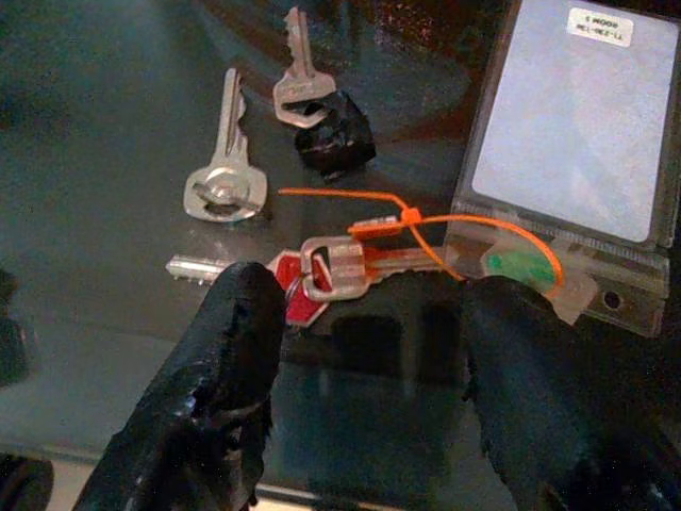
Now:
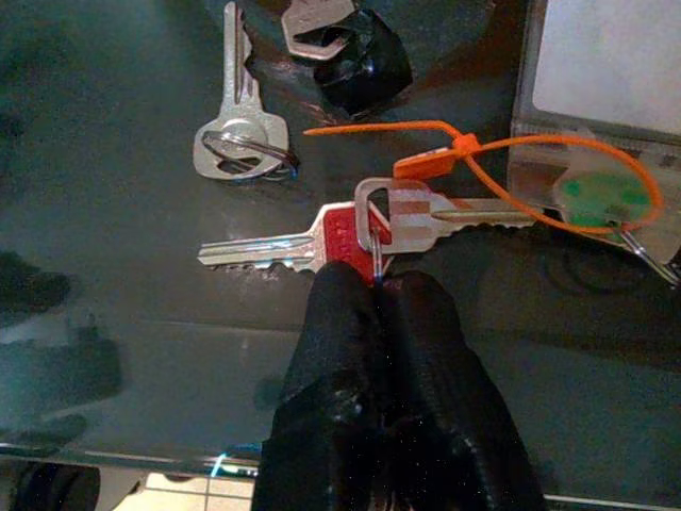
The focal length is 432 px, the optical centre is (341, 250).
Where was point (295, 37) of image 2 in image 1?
[283, 105]
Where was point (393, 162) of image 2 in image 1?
[349, 223]
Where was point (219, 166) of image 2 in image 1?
[205, 208]
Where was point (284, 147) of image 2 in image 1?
[261, 199]
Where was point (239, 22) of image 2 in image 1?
[238, 86]
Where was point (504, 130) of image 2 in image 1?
[448, 206]
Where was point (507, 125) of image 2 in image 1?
[450, 201]
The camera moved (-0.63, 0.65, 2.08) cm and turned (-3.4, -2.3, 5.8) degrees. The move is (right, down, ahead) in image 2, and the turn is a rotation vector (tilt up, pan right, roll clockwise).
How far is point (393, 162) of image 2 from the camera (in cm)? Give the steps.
Same point in image 1: (349, 223)
Lens distortion: small
Corrected for the turn = (349, 223) rotated by (3.4, 2.3, -5.8) degrees = (362, 196)
Parallax in y = 196 - 162 = 34 px
Pixels from centre = 196 - 250 = -54 px
Depth = (focal length * move down - pixels from centre * move ahead) / parallax = (432 * 0.65 - (-54) * 2.08) / 34 = (280.8 - (-112.32)) / 34 = 393.12 / 34 = 11.6 cm
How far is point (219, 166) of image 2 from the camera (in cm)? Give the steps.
Same point in image 1: (205, 208)
Lens distortion: small
Corrected for the turn = (205, 208) rotated by (3.4, 2.3, -5.8) degrees = (218, 196)
Parallax in y = 196 - 166 = 30 px
Pixels from centre = 196 - 250 = -54 px
Depth = (focal length * move down - pixels from centre * move ahead) / parallax = (432 * 0.65 - (-54) * 2.08) / 30 = (280.8 - (-112.32)) / 30 = 393.12 / 30 = 13.1 cm
